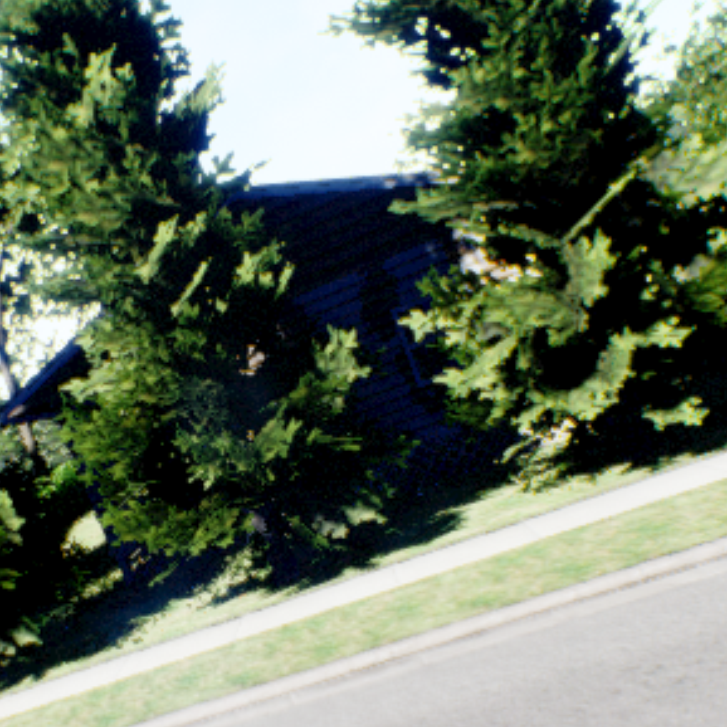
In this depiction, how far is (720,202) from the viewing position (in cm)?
1233

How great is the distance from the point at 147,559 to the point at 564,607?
1198cm

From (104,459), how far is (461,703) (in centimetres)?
741

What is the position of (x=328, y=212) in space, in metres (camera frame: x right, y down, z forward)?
(-0.82, -2.75, 16.30)

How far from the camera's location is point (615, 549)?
8.76 meters

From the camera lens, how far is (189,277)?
12547 millimetres

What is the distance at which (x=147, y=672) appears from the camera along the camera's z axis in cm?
967

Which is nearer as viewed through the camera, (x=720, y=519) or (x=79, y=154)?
(x=720, y=519)

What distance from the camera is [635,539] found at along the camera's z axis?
8.87m

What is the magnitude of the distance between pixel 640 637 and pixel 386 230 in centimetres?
1085

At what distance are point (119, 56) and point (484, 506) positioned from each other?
870 cm

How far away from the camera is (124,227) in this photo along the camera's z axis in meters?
11.9

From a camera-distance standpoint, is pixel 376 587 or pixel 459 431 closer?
pixel 376 587

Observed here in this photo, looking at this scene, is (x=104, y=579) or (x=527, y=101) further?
(x=104, y=579)

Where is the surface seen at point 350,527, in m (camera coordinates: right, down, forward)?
(-0.29, 3.11, 15.08)

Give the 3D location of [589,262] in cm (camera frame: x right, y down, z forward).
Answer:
(268, -113, 1120)

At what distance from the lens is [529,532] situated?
34.5ft

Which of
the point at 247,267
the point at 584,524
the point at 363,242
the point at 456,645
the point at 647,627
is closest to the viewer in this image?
the point at 647,627

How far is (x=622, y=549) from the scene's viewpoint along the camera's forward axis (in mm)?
8681

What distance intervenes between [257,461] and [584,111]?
6.11 m

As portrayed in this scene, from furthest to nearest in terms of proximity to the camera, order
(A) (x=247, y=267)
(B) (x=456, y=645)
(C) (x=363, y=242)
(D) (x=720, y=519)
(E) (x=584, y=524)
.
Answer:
(C) (x=363, y=242) → (A) (x=247, y=267) → (E) (x=584, y=524) → (D) (x=720, y=519) → (B) (x=456, y=645)

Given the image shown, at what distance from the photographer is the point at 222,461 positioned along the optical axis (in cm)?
1081

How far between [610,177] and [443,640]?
7104 mm
